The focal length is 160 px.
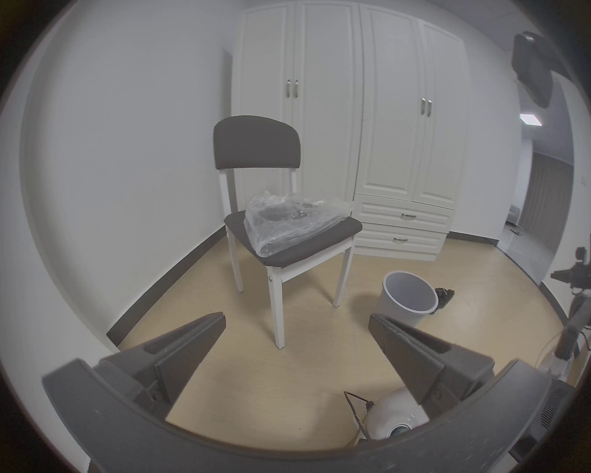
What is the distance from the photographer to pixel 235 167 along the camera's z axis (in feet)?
1.780

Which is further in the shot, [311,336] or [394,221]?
[394,221]

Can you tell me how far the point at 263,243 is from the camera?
314mm

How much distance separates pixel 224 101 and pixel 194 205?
897mm

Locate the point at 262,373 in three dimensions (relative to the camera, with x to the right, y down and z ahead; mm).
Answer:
(-112, 480, 448)

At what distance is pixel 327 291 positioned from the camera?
2.689 ft

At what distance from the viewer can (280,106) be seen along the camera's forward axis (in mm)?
764

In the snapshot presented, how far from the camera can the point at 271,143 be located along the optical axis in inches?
23.20

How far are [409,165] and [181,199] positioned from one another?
4.564 ft

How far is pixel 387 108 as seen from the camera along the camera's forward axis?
666 mm

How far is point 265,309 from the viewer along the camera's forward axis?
0.703m

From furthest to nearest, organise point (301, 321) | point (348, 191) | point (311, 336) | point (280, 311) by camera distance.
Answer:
point (348, 191) > point (301, 321) > point (311, 336) > point (280, 311)

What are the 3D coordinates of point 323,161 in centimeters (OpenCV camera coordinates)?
(16.8, -44.6, 88.3)

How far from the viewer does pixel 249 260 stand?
105.1cm

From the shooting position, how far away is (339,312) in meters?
0.696

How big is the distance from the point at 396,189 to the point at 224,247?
127.7 centimetres

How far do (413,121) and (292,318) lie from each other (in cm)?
125.2

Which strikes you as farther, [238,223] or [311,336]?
[311,336]

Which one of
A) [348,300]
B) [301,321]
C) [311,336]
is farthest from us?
[348,300]

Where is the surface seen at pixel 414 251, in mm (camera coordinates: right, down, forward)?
(911, 110, 1031)

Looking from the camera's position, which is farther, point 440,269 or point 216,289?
point 440,269

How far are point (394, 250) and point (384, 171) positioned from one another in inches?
22.95

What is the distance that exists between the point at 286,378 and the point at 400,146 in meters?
1.252
